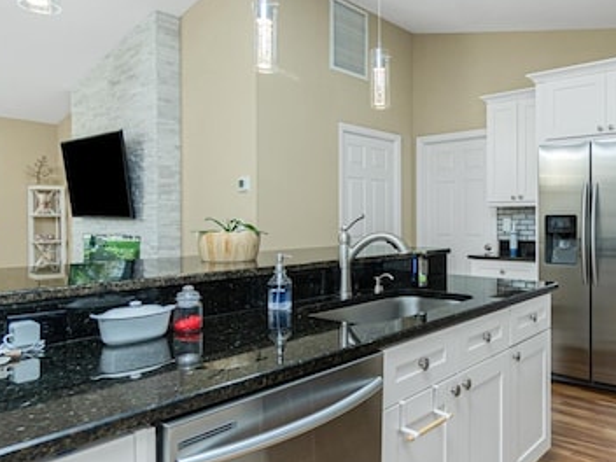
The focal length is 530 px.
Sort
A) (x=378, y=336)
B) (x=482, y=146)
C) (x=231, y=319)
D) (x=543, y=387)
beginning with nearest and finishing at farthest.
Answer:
(x=378, y=336) < (x=231, y=319) < (x=543, y=387) < (x=482, y=146)

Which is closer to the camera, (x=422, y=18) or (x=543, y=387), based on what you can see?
(x=543, y=387)

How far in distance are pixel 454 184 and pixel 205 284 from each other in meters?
3.67

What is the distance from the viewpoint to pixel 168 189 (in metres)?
4.77

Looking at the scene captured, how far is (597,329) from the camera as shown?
3440 mm

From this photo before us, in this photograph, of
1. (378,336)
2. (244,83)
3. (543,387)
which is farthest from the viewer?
(244,83)

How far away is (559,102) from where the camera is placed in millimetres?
3738

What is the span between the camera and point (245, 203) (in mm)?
4107

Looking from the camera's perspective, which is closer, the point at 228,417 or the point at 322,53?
the point at 228,417

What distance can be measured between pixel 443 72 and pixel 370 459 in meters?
4.40

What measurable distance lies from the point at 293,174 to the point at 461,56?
2152mm

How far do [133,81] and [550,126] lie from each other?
360 centimetres

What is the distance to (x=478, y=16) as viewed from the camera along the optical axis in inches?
171

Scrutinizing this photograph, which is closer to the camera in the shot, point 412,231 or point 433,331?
point 433,331

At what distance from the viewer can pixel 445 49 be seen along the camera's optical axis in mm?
5073

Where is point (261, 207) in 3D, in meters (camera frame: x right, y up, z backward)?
(-0.31, 0.17, -4.02)

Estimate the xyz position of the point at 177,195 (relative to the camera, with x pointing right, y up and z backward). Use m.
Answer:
(-1.07, 0.31, -4.82)

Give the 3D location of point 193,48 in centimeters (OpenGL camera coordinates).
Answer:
(-92, 154, -469)

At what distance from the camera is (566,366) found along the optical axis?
3634mm

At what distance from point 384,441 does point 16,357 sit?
0.95 m

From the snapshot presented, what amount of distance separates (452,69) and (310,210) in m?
2.10

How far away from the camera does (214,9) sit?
14.6 ft

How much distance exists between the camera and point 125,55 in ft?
17.0
